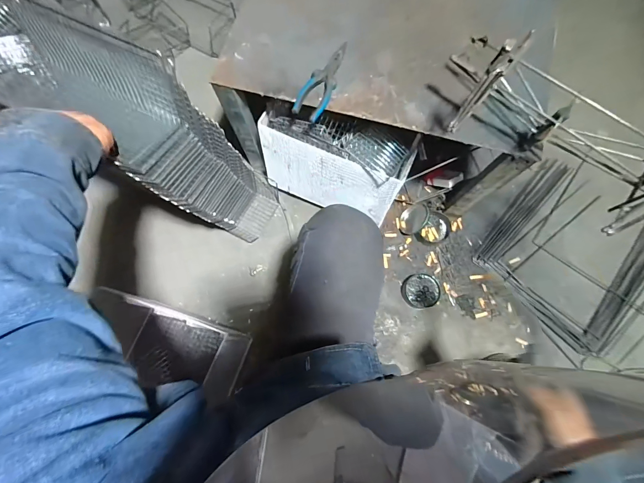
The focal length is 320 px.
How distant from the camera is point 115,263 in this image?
898 mm

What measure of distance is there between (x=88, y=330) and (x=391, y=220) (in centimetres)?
82.4

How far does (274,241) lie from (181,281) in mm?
290

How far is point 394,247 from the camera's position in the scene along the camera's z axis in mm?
934

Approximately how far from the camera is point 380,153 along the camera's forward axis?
727mm

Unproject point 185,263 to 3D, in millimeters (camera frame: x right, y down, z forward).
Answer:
(-400, 66, 929)

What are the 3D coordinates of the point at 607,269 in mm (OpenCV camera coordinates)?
(807, 79, 893)

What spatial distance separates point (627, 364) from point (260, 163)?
1.132 m

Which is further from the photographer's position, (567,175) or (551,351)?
(567,175)

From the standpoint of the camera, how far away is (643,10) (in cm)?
108.4

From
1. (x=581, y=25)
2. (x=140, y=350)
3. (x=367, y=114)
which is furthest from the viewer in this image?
(x=581, y=25)

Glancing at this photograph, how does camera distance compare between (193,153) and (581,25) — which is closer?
(193,153)

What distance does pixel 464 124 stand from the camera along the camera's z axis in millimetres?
598

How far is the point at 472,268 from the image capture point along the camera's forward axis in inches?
36.12

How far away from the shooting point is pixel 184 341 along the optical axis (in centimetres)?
84.3

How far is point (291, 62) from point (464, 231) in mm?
660

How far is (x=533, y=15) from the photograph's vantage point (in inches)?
25.16

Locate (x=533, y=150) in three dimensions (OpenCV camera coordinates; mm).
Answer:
(396, -170, 593)

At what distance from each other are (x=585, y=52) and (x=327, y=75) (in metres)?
1.151

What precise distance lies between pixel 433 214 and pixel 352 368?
0.746 meters

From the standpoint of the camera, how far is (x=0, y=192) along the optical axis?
0.898 ft

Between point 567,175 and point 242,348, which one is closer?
point 242,348

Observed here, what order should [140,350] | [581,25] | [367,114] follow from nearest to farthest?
[367,114]
[140,350]
[581,25]
